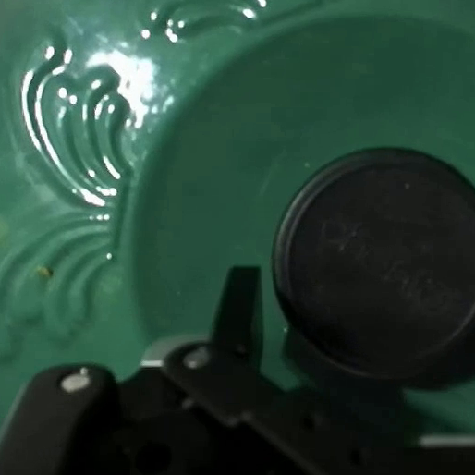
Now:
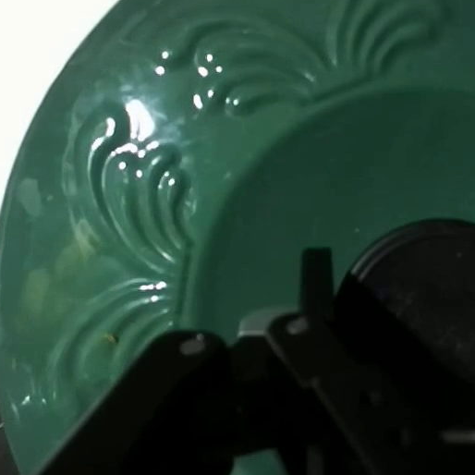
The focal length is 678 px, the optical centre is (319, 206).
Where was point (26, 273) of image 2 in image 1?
moved
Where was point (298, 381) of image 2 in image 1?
on the gripper
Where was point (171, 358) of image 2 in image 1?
on the gripper
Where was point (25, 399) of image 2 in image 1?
moved
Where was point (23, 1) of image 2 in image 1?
out of view
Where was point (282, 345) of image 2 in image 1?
on the gripper
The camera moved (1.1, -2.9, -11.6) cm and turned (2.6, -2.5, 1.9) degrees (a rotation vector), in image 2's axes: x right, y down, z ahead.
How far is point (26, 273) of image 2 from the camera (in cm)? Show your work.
Same point in image 1: it moved, so can't triangulate
Depth ≈ 18.5 cm
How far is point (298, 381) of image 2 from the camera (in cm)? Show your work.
Same point in image 1: it moves with the camera, so can't triangulate
Depth ≈ 10.6 cm
